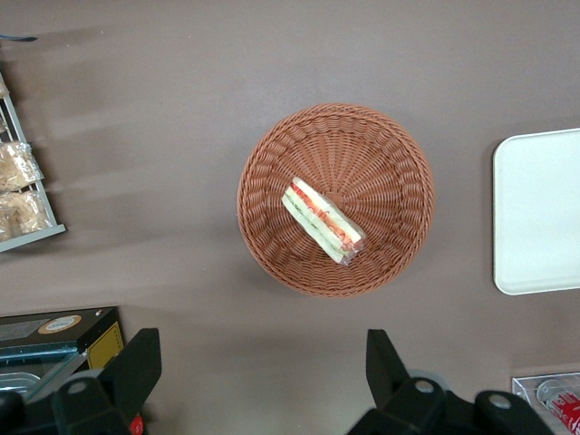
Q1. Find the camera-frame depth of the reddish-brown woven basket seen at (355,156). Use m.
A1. 0.548 m or so.

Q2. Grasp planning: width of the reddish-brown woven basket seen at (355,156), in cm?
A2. It measures about 28.8 cm.

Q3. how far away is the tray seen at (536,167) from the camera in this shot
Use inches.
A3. It's roughly 21.9 in from the lens.

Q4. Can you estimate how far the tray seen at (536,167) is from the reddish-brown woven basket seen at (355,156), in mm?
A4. They're about 292 mm apart.

